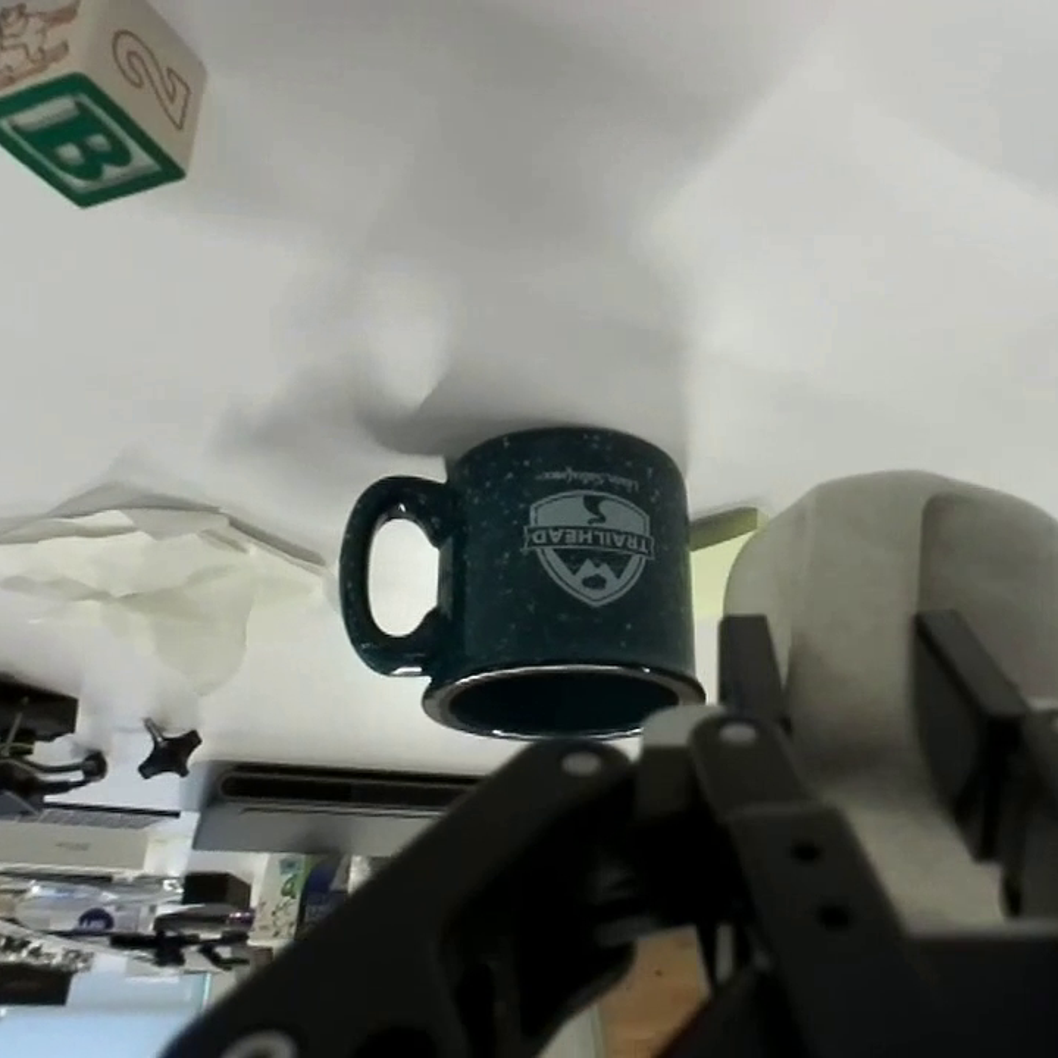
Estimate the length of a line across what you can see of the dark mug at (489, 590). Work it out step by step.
Real size ≈ 12.2 cm
Edge pixels: (342, 603), (687, 573)
Apparent size = √((687 - 342)² + (603 - 573)²) = 346 px
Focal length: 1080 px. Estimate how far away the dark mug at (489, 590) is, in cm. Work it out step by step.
Distance = focal length × real size / apparent size = 1080 × 12.2 / 346 = 38.1 cm
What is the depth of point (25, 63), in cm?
21.2
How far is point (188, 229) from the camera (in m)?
0.288
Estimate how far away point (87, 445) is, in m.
0.388
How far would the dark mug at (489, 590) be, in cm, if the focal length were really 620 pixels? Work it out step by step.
Distance = focal length × real size / apparent size = 620 × 12.2 / 346 = 21.9 cm
